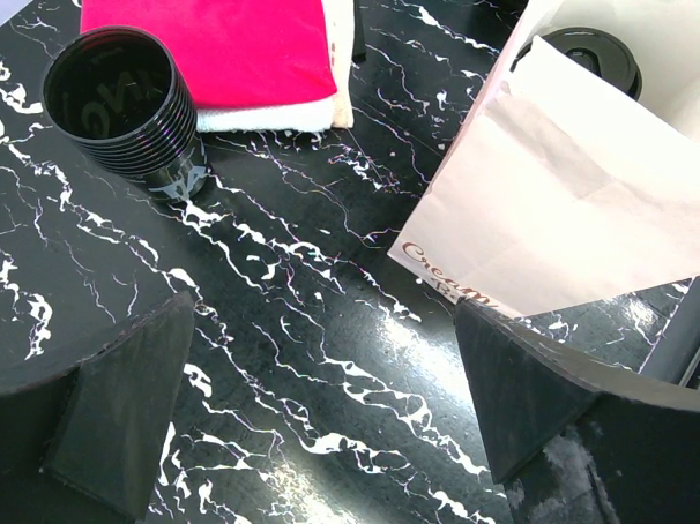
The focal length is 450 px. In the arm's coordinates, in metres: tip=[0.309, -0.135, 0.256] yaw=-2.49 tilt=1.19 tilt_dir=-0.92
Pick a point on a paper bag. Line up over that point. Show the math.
Paper bag: pixel (559, 203)
Spot straight below the gripper: (327, 364)
Offset right in the picture ≈ 0.102 m
Offset up in the picture ≈ 0.055 m
Picture right, in the arm's axes = (cos(yaw), sin(yaw)) = (cos(-2.49), sin(-2.49)) = (-0.795, -0.606)
Picture up, in the arm's axes = (-sin(yaw), cos(yaw)) = (0.606, -0.795)
Move = offset right * picture right + offset up * picture up = 0.102 * (-0.795, -0.606) + 0.055 * (0.606, -0.795) = (-0.048, -0.106) m
New position = tip + move = (0.309, -0.135) + (-0.048, -0.106) = (0.261, -0.241) m
Length of the move = sqrt((-0.048)^2 + (-0.106)^2) = 0.116 m
Lined up already (within 0.02 m)? 0.116 >= 0.02, so no
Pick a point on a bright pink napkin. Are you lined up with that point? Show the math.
Bright pink napkin: pixel (241, 32)
Spot straight below the gripper: (327, 364)
Offset right in the picture ≈ -0.080 m
Offset up in the picture ≈ 0.284 m
Picture right, in the arm's axes = (cos(yaw), sin(yaw)) = (cos(-2.49), sin(-2.49)) = (-0.795, -0.606)
Picture up, in the arm's axes = (-sin(yaw), cos(yaw)) = (0.606, -0.795)
Move = offset right * picture right + offset up * picture up = -0.080 * (-0.795, -0.606) + 0.284 * (0.606, -0.795) = (0.236, -0.177) m
New position = tip + move = (0.309, -0.135) + (0.236, -0.177) = (0.545, -0.312) m
Length of the move = sqrt(0.236^2 + (-0.177)^2) = 0.295 m
Lined up (within 0.02 m)? 0.295 >= 0.02, so no
